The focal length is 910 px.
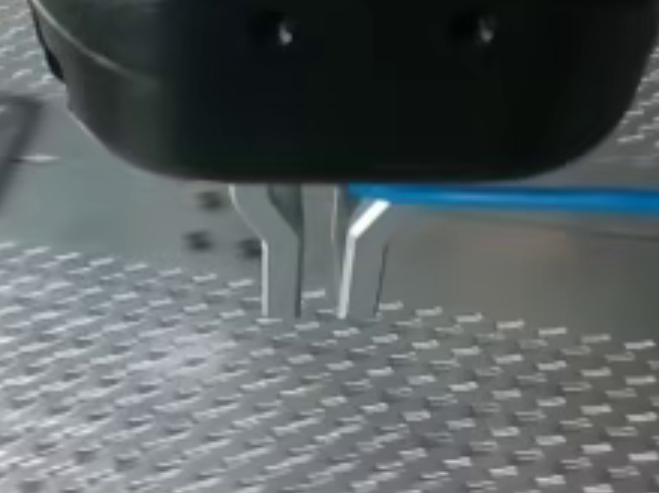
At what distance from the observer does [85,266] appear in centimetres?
49.6

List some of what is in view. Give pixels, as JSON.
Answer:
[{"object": "cable", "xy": [630, 202]}]

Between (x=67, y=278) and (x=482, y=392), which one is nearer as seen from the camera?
(x=482, y=392)

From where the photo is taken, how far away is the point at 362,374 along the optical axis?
454 mm

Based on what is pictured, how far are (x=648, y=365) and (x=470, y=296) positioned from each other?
8.9 centimetres

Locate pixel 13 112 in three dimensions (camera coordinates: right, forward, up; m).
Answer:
(-0.199, 0.565, 0.085)

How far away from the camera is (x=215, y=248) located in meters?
0.50

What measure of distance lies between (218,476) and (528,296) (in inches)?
7.21

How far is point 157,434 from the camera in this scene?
0.43 m

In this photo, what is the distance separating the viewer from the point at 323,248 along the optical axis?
0.50 m

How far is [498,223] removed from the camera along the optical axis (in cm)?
50.9

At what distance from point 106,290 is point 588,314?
25.1cm

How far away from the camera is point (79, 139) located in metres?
0.56

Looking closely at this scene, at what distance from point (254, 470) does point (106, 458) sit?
0.07 m

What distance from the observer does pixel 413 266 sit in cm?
49.3

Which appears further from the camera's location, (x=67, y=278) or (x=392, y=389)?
(x=67, y=278)

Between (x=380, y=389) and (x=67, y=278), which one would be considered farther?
(x=67, y=278)

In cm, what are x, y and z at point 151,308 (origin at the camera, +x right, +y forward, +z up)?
(-9.5, 48.2, -3.3)
